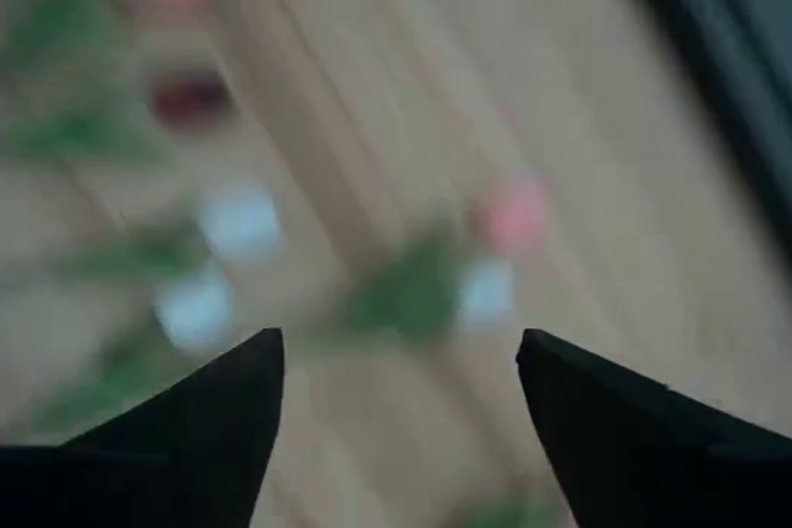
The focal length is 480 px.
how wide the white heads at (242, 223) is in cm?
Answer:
I'd estimate 4.5 centimetres.
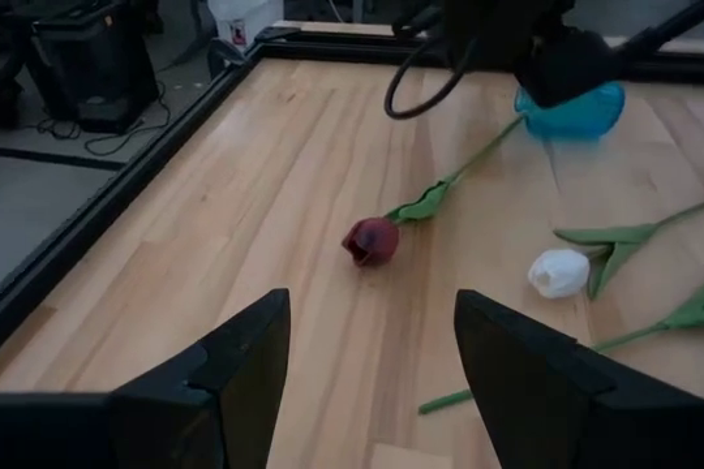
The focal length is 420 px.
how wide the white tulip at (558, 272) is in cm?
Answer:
I'd estimate 4.1 centimetres.
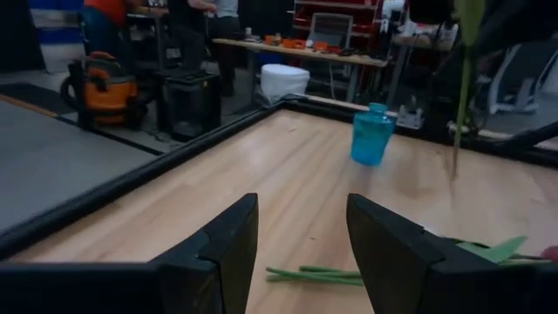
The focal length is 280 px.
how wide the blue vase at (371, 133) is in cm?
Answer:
I'd estimate 6.2 centimetres.
